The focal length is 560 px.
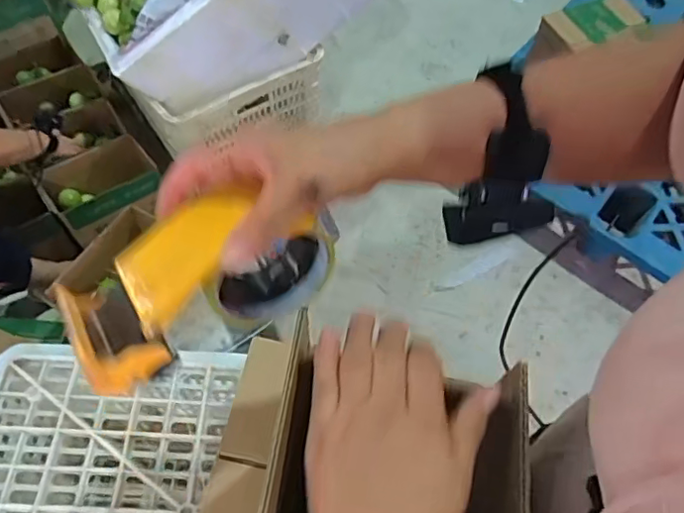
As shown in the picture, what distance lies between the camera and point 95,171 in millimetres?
1328

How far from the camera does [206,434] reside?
65.8 centimetres

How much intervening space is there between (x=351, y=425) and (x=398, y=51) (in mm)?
1764

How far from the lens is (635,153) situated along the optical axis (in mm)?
332

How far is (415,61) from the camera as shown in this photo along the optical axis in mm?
1907

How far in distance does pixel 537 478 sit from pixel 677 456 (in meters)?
0.155

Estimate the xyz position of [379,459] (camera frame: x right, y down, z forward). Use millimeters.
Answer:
(19, 102, 281)

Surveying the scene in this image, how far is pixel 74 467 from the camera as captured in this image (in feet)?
2.071

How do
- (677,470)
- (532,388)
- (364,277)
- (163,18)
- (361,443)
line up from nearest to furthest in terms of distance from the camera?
(677,470) → (361,443) → (163,18) → (532,388) → (364,277)

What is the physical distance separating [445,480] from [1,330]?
3.705 feet

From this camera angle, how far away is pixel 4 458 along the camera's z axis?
0.633 metres

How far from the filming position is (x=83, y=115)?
1385 mm

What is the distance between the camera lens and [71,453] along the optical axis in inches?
25.08

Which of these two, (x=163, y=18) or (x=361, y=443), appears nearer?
(x=361, y=443)

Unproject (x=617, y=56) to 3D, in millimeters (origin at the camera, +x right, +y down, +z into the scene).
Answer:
(161, -117, 328)

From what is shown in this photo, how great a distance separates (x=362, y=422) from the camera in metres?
0.290

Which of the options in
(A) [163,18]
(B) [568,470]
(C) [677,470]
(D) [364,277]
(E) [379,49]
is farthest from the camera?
(E) [379,49]

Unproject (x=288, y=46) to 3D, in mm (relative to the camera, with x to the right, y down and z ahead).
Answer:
(-124, -491, 1309)

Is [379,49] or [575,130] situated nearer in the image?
[575,130]

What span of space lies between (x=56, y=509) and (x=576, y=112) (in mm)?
638

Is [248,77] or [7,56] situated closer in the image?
[248,77]

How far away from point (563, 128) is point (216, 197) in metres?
0.211

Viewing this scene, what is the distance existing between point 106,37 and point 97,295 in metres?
0.555
